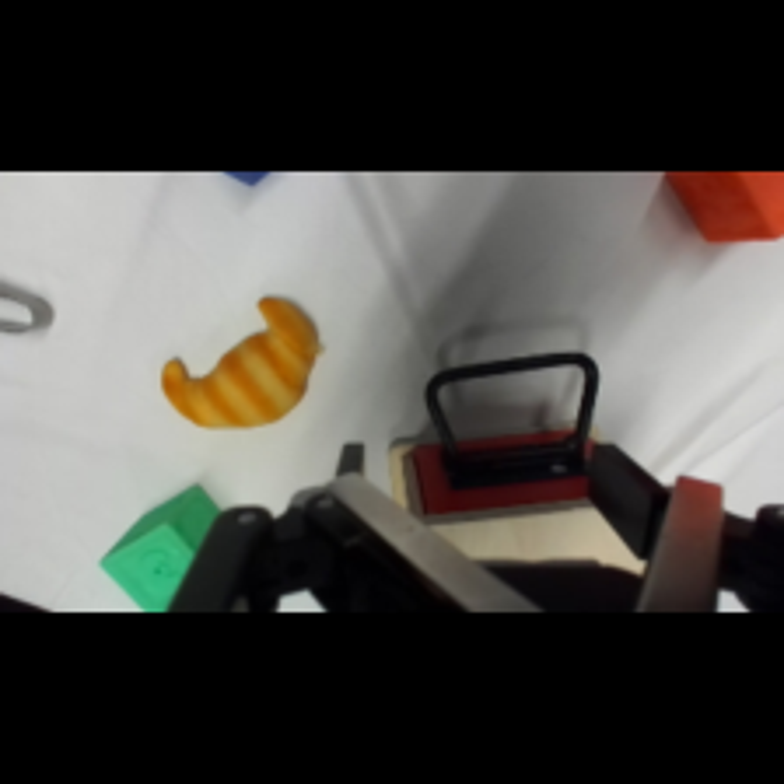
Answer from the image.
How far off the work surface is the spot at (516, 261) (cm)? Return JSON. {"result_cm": 0.0}
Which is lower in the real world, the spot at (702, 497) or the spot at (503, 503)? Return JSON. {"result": "spot at (503, 503)"}
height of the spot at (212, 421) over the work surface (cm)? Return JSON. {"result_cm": 2.1}
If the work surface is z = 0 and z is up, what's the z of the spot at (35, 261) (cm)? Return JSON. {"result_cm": 0.0}
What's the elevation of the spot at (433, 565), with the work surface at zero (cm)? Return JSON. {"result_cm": 22.3}
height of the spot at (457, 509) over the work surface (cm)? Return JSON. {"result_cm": 8.1}
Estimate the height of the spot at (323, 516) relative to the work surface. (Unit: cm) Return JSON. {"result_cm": 19.8}
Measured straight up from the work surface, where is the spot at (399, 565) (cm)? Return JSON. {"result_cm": 21.9}
